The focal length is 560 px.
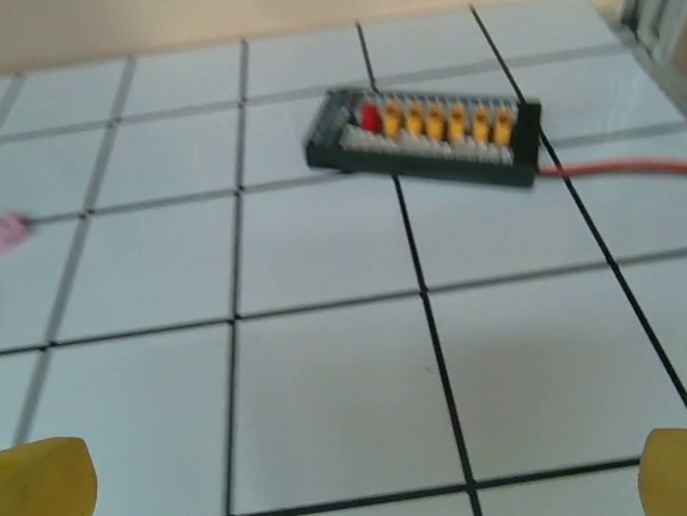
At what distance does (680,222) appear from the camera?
0.991 ft

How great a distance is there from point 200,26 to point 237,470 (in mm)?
383

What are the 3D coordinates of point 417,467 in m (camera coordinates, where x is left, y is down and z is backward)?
(-0.031, 0.087, -0.231)

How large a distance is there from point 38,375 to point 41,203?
5.47 inches

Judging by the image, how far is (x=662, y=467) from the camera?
85 mm

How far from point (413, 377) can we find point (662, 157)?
21.6cm

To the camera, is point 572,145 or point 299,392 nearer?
point 299,392

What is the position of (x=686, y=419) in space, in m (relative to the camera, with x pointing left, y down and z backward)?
(-0.145, 0.068, -0.231)

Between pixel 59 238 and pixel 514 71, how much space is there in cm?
33.7

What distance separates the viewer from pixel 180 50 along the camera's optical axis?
489 mm

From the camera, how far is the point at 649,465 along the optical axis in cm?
8.9

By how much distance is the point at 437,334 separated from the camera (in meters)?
0.272

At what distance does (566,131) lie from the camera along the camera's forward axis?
0.362 meters

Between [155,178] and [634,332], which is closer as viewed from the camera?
[634,332]

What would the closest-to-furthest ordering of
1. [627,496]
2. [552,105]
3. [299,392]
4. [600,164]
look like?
1. [627,496]
2. [299,392]
3. [600,164]
4. [552,105]

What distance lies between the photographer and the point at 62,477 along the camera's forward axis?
86 millimetres

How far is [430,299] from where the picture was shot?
0.286 metres

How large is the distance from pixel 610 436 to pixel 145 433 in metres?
0.204

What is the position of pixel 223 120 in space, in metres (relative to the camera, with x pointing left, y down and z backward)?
(0.089, -0.101, -0.411)

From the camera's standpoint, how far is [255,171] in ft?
1.211

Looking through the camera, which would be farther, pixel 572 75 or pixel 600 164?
pixel 572 75

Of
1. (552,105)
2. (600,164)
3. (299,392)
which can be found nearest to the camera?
(299,392)

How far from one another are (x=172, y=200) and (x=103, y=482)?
17.9 centimetres
